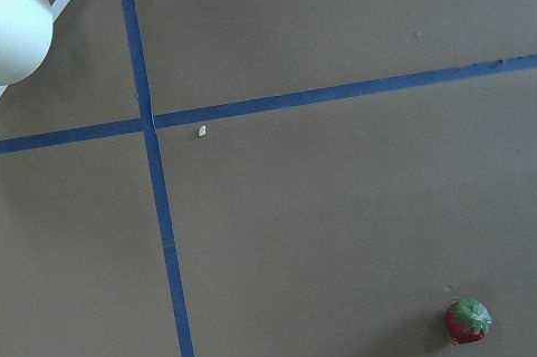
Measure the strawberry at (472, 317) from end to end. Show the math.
Actual size ~ 3.0 cm
Edges: (446, 324), (489, 314)
Apparent size = sqrt((489 - 446)**2 + (324 - 314)**2) = 44 px
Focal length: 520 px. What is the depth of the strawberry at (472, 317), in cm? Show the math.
Distance from the camera = focal length * actual size / apparent size = 520 * 3.0 / 44 = 35.5 cm
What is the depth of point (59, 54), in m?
0.382
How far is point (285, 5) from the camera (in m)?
0.379
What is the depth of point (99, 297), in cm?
39.7
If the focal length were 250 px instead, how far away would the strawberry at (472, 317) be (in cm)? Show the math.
Distance from the camera = focal length * actual size / apparent size = 250 * 3.0 / 44 = 17.0 cm
